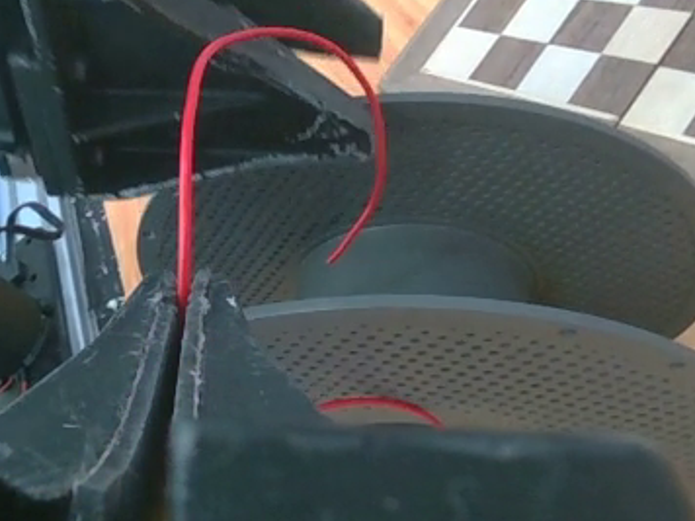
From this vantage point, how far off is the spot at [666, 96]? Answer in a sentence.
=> It's 39.0 cm away.
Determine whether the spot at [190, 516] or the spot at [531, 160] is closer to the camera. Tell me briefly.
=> Should be the spot at [190, 516].
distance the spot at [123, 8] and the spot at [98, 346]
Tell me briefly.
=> 9.1 cm or so.
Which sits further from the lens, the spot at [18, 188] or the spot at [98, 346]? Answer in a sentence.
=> It would be the spot at [18, 188].
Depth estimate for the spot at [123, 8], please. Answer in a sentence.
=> That's 16.6 cm.
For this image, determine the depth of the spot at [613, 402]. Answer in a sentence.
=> That's 22.8 cm.
